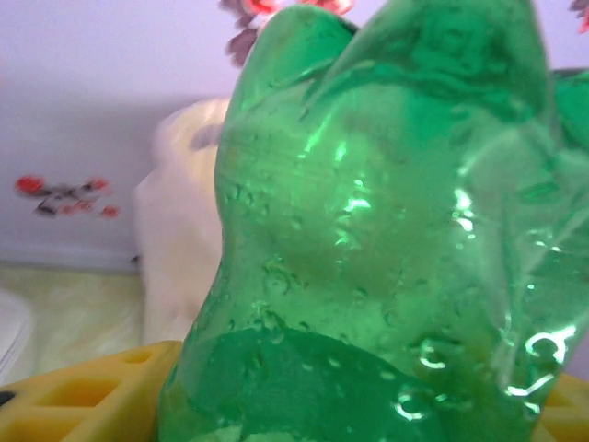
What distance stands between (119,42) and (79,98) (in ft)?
0.251

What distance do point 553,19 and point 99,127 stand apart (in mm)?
533

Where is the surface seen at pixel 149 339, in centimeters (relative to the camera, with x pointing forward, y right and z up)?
(37.7, -15.2, -12.4)

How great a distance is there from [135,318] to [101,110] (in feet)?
0.860

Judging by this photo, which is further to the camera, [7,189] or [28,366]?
[7,189]

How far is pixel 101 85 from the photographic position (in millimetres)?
368

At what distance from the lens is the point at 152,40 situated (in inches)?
13.74

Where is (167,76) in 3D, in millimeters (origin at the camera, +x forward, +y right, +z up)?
(376, -132, 150)

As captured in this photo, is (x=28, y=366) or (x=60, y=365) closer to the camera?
(x=28, y=366)

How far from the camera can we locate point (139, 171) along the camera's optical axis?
1.468 ft

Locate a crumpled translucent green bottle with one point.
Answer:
(368, 229)

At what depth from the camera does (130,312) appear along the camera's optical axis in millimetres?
477

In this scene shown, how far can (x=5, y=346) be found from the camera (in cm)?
31.7

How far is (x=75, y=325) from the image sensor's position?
43.8 cm

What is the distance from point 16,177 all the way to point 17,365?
21.7cm

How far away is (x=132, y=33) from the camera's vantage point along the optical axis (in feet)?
1.122

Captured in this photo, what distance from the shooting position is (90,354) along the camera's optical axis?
0.422 m

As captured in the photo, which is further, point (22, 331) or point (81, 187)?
point (81, 187)
